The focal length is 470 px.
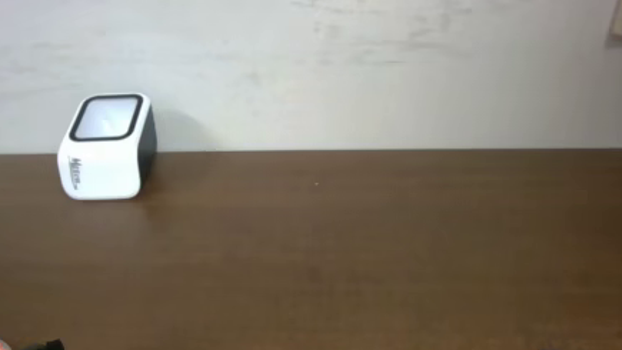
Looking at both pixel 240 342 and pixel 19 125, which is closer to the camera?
pixel 240 342

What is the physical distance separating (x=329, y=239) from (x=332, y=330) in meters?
0.119

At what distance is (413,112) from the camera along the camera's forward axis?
613 millimetres

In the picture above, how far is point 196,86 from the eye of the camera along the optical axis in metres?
0.599

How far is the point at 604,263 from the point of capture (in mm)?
402

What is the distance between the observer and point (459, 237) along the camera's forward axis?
0.439 metres

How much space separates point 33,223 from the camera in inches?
18.56

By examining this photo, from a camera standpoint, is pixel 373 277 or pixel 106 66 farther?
pixel 106 66

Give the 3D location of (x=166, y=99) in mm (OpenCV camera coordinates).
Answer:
(-190, -99, 608)

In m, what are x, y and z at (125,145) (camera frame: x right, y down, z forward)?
(-0.203, -0.033, 0.497)

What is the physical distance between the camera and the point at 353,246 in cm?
42.8

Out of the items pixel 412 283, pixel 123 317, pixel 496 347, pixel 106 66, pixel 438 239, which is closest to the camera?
pixel 496 347

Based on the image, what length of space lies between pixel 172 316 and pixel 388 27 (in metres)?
0.410

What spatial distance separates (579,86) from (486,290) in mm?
359

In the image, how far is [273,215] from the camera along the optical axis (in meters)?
0.481

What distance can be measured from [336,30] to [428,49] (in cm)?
11.3

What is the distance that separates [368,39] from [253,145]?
20.1cm

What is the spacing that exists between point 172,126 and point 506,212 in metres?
0.426

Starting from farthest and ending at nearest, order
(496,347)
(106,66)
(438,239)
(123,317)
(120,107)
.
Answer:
(106,66), (120,107), (438,239), (123,317), (496,347)

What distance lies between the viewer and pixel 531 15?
560 mm

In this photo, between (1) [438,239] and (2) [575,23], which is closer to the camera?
(1) [438,239]

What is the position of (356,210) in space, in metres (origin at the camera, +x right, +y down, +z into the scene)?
(0.047, 0.038, 0.489)

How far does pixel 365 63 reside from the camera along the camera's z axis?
58.6 centimetres
